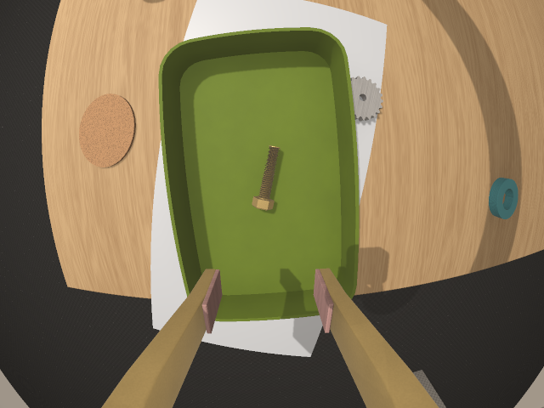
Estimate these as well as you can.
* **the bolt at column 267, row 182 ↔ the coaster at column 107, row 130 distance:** 20.2 cm
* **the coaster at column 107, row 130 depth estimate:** 24.0 cm
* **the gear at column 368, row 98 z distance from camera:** 23.0 cm
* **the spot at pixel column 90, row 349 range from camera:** 122.8 cm
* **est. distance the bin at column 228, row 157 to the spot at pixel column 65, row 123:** 24.2 cm
